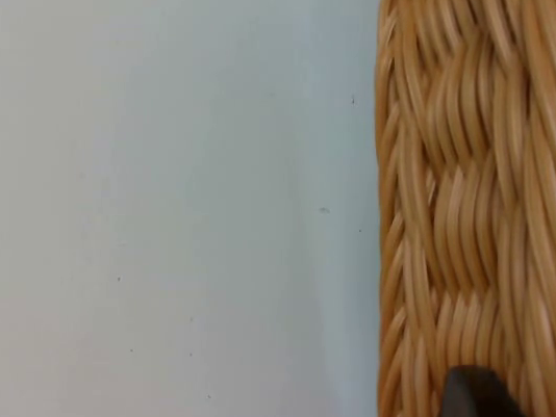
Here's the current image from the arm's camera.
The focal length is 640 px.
distance camera to the spot at pixel [497, 151] = 11.5 centimeters
distance camera to the spot at pixel [255, 203] = 33.0 centimeters
distance camera to the spot at pixel [520, 367] = 10.8 centimeters
distance camera to the spot at pixel [41, 132] = 27.2 centimeters
distance camera to the spot at pixel [87, 71] = 29.2 centimeters
distance camera to the spot at pixel [218, 75] = 33.5 centimeters
